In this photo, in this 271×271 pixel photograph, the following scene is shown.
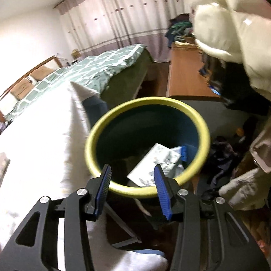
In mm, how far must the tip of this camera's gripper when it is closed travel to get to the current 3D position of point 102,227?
127

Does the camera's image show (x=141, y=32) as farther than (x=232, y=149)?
Yes

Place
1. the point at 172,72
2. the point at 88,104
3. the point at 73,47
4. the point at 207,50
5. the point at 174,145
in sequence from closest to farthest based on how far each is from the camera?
the point at 207,50 → the point at 174,145 → the point at 88,104 → the point at 172,72 → the point at 73,47

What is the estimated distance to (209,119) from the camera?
52.1 cm

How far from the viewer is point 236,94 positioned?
0.800 ft

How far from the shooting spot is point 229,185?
12.44 inches

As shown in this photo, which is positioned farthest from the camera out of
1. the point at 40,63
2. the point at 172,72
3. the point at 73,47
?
the point at 73,47

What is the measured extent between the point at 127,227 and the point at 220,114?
68.5 cm

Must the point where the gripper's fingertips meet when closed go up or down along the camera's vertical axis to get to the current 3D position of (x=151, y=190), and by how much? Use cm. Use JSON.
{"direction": "down", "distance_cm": 3.4}

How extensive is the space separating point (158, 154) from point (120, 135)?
0.347 feet

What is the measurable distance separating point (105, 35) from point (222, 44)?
3082 mm

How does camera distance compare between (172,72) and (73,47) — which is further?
(73,47)

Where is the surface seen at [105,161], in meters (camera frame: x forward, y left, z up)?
(0.273, 0.066, -0.057)

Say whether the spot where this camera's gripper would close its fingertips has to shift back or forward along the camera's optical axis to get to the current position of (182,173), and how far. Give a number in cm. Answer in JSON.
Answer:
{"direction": "forward", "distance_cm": 3.6}

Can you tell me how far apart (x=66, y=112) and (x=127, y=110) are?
0.15m

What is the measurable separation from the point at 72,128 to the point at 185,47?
146.1 centimetres

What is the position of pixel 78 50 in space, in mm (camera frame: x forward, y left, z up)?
(2585, 1466, 2234)

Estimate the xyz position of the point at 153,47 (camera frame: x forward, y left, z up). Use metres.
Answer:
(2.243, -0.404, 1.859)

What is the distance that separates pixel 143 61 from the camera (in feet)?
4.99

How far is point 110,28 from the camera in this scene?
6.848 ft

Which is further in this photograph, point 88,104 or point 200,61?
point 200,61

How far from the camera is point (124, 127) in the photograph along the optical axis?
0.33m

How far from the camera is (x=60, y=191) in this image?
0.445ft

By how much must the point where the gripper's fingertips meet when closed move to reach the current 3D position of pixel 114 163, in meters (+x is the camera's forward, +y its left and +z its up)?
(0.185, 0.049, -0.033)

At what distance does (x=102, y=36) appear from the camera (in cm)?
225.9

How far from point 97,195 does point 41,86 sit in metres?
2.40

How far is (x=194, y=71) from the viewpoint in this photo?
634 mm
